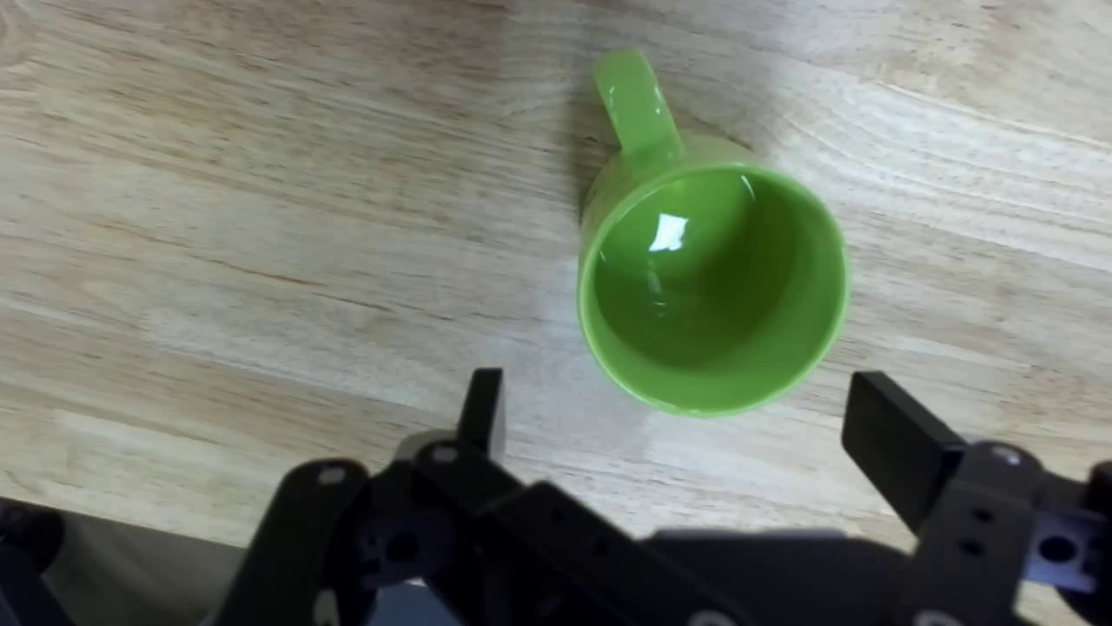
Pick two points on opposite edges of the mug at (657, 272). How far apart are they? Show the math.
True span ~ 7.7 cm
Endpoints: (592, 353), (750, 160)
Span in the image = sqrt((750 - 592)**2 + (353 - 160)**2) = 249 px
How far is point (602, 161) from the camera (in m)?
0.280
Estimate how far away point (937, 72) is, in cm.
26.0
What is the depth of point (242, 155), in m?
0.286
